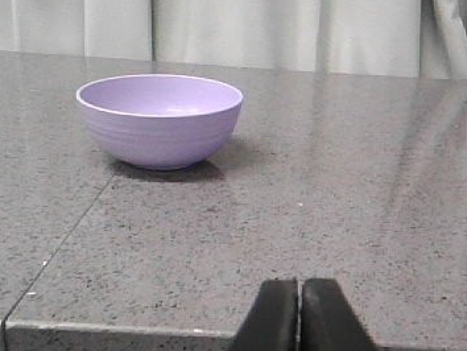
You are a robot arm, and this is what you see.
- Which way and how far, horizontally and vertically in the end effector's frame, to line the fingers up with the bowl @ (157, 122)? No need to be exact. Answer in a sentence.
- Go 4 in left and 3 in down.
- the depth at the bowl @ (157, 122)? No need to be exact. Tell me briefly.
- Close to 19 in.
